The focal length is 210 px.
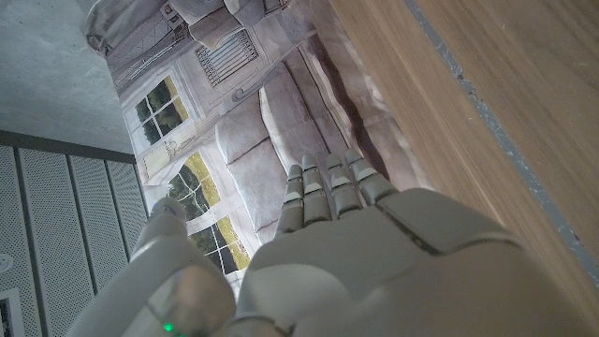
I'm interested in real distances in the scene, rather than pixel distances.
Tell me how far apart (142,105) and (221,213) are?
513 millimetres

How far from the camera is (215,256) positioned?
651 millimetres

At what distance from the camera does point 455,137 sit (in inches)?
13.07

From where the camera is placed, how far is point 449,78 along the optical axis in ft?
0.941

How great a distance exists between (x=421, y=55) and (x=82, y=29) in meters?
1.208

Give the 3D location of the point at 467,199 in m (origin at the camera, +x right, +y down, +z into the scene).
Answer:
(0.312, 0.043, 0.377)

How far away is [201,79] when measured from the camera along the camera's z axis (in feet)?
2.345

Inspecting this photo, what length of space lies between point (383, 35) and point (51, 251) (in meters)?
1.581

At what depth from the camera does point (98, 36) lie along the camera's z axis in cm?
83.3

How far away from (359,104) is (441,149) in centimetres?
23.0

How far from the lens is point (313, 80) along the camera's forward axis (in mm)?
558

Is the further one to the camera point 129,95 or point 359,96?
point 129,95

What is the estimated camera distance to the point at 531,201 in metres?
0.249

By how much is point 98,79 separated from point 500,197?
1.509 m

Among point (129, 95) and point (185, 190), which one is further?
point (129, 95)

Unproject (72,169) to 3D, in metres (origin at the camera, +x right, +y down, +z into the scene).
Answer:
(-1.300, -0.023, 1.218)

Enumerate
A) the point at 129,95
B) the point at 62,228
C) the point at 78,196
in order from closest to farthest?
the point at 129,95 < the point at 62,228 < the point at 78,196

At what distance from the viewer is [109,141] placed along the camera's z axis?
139.5 cm

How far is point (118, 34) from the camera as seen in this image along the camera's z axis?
32.34 inches

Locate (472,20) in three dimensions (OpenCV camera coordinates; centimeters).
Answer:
(18.7, -14.9, 22.0)

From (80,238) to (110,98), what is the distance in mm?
709

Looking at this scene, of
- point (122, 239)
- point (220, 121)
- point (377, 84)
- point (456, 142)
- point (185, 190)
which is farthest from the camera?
point (122, 239)
